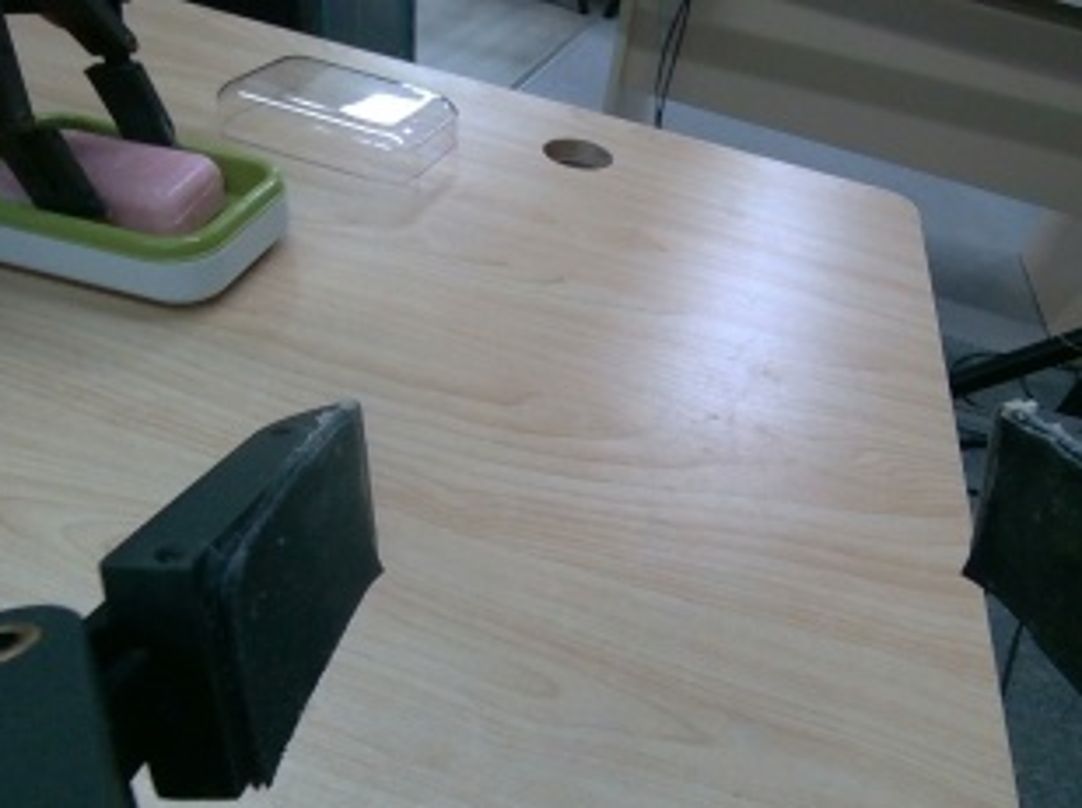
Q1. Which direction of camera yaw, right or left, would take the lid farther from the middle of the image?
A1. Right.

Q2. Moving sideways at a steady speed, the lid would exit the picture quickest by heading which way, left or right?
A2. Left.

